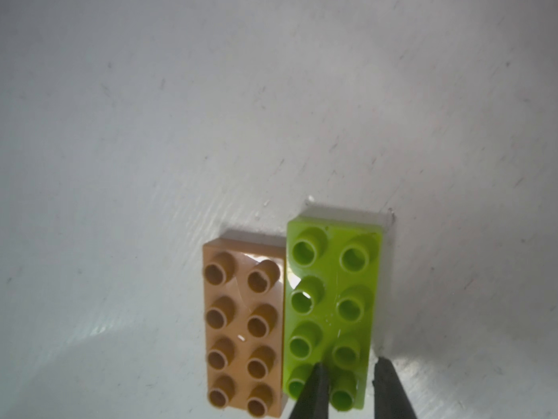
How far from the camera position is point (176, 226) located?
0.366 ft

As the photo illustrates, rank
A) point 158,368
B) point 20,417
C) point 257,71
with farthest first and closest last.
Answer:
point 20,417, point 158,368, point 257,71

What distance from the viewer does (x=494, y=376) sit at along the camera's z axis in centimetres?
8.0

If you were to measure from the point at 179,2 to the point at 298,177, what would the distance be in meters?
0.067

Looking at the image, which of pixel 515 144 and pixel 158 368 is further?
pixel 158 368

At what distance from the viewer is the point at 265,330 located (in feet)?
0.317

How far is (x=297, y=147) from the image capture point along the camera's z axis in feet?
0.296

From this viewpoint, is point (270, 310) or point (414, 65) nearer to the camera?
point (414, 65)

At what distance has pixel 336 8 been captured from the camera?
3.13 inches

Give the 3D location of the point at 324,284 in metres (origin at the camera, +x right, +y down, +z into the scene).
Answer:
(0.015, 0.023, 0.085)

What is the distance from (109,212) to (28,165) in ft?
0.128

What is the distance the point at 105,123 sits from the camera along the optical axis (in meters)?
0.113

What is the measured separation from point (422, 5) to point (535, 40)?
0.104ft

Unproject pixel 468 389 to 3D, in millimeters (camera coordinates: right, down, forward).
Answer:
(67, 59, 84)

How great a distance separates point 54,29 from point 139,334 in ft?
0.377

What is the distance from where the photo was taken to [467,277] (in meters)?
0.077

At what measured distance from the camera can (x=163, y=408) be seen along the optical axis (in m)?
0.133
